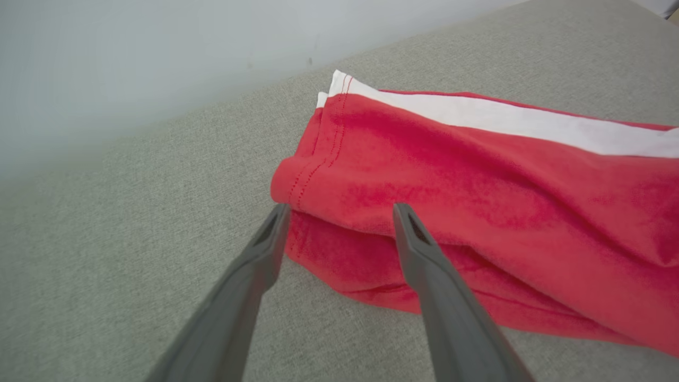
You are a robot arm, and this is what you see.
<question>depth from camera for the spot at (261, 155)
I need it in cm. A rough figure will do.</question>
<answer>20</answer>
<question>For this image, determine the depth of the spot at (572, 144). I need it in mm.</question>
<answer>171</answer>
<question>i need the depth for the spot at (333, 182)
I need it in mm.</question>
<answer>150</answer>
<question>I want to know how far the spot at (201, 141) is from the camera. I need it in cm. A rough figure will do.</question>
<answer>22</answer>
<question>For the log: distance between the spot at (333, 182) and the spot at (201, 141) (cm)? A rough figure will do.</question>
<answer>13</answer>
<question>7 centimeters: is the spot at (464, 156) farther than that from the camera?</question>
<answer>yes</answer>
